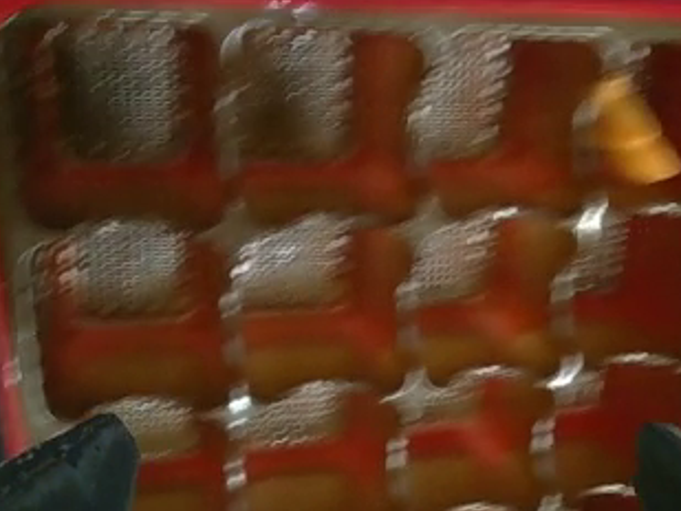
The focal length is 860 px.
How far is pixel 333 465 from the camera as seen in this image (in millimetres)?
253

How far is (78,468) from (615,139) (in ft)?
0.493

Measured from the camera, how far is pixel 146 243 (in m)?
0.230

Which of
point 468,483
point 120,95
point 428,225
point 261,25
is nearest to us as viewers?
point 261,25

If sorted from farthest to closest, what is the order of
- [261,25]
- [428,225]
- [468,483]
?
[468,483] > [428,225] > [261,25]

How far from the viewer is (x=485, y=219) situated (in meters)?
0.205

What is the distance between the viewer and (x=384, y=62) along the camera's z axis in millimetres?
206

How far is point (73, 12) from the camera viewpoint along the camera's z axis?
163mm

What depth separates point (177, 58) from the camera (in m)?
0.218

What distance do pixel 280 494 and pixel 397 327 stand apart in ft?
0.217

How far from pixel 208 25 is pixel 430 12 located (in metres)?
0.044

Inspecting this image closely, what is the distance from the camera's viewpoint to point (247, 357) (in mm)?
224

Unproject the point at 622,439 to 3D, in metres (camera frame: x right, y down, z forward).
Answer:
(0.088, 0.057, 0.259)

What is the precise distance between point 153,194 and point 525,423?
0.120 meters

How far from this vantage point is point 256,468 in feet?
0.819

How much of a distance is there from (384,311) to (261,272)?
0.039 m

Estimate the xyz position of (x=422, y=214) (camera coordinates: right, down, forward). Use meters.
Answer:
(0.019, -0.009, 0.194)

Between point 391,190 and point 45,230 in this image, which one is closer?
point 45,230

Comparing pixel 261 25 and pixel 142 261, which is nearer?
pixel 261 25

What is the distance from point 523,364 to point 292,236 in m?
0.071

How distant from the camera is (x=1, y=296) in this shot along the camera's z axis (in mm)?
173

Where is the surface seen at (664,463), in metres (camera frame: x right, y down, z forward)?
(0.052, 0.033, 0.132)

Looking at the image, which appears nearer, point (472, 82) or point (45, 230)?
point (45, 230)
